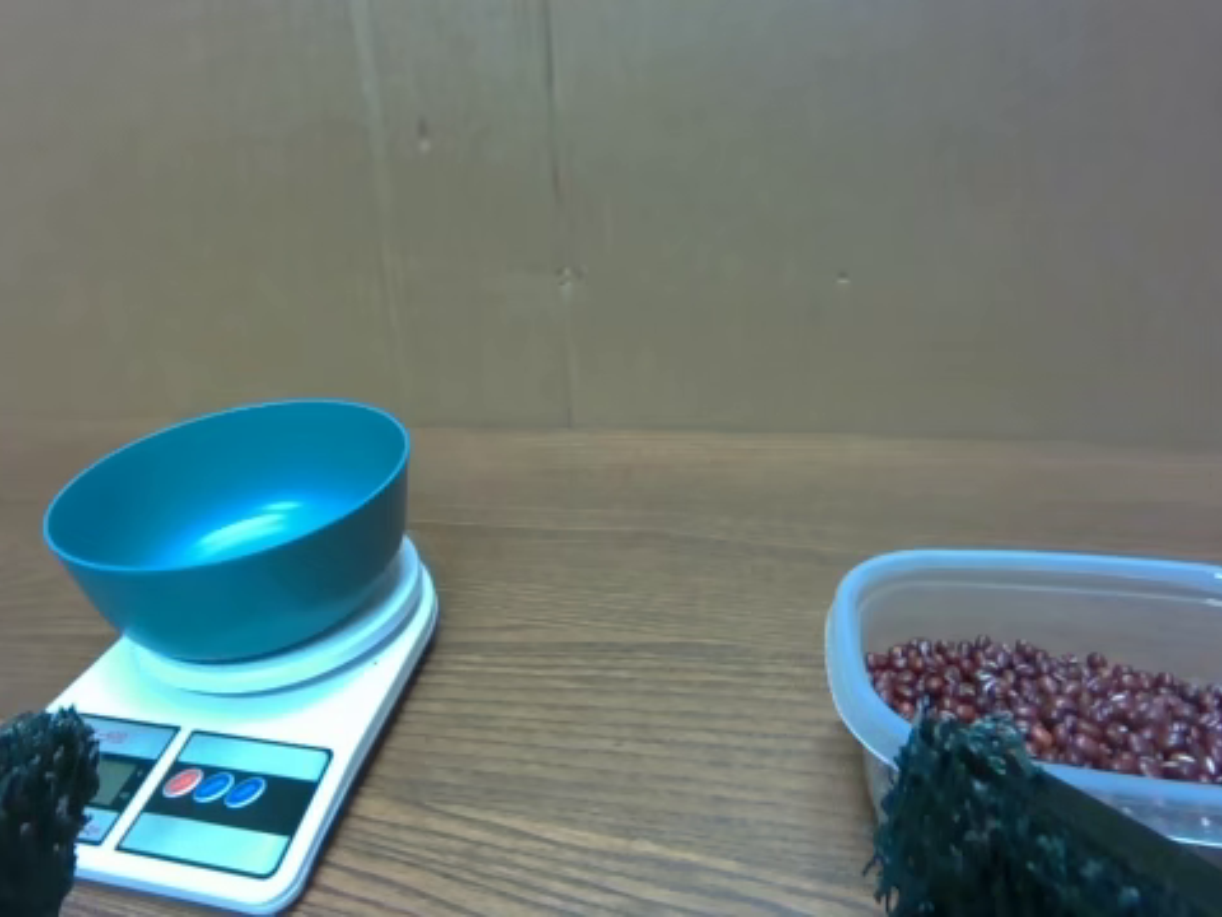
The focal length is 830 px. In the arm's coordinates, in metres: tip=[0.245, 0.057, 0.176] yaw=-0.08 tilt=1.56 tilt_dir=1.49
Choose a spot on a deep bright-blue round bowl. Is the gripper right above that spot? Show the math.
Deep bright-blue round bowl: at (227, 531)
Going straight down, the gripper lands: below the image
Gap right in the image ≈ -0.167 m
Gap up in the image ≈ 0.321 m
Image right, in the arm's axes = (cos(yaw), sin(yaw)) = (cos(-0.08), sin(-0.08)) = (0.997, -0.080)
Image up, in the arm's axes = (-sin(yaw), cos(yaw)) = (0.080, 0.997)
Move = gap right · image right + gap up · image up = -0.167 · (0.997, -0.080) + 0.321 · (0.080, 0.997) = (-0.141, 0.333) m
New position = tip + move = (0.245, 0.057) + (-0.141, 0.333) = (0.104, 0.390) m
Distance to move = √((-0.141)² + 0.333²) = 0.362 m
Lined up (within 0.02 m)? 0.362 ≥ 0.02, so no
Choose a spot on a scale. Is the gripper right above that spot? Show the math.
Scale: at (238, 742)
Going straight down, the gripper lands: below the image
Gap right in the image ≈ -0.126 m
Gap up in the image ≈ 0.185 m
Image right, in the arm's axes = (cos(yaw), sin(yaw)) = (cos(-0.08), sin(-0.08)) = (0.997, -0.080)
Image up, in the arm's axes = (-sin(yaw), cos(yaw)) = (0.080, 0.997)
Move = gap right · image right + gap up · image up = -0.126 · (0.997, -0.080) + 0.185 · (0.080, 0.997) = (-0.111, 0.195) m
New position = tip + move = (0.245, 0.057) + (-0.111, 0.195) = (0.134, 0.252) m
Distance to move = √((-0.111)² + 0.195²) = 0.224 m
Lined up (within 0.02 m)? 0.224 ≥ 0.02, so no
